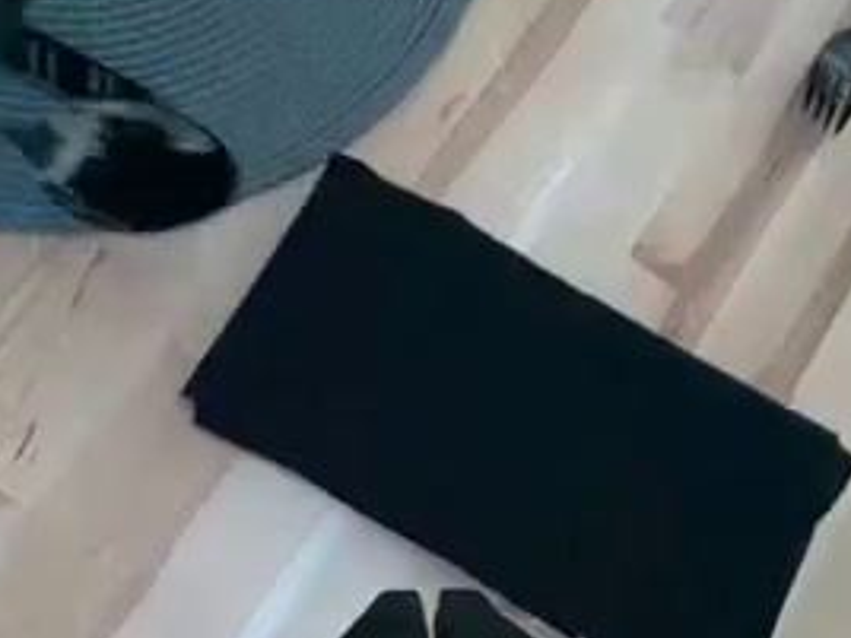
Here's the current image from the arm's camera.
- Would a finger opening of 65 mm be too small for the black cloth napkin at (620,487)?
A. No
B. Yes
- B.
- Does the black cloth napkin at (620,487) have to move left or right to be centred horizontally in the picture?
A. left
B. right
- A.
